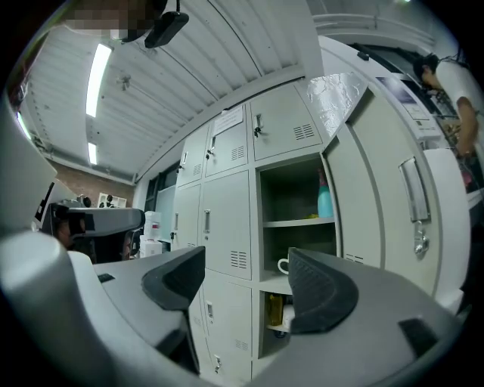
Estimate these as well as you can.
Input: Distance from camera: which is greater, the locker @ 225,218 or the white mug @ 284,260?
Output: the locker
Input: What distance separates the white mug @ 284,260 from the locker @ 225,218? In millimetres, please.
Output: ~281 millimetres
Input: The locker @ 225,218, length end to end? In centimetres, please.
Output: ~41.2 centimetres
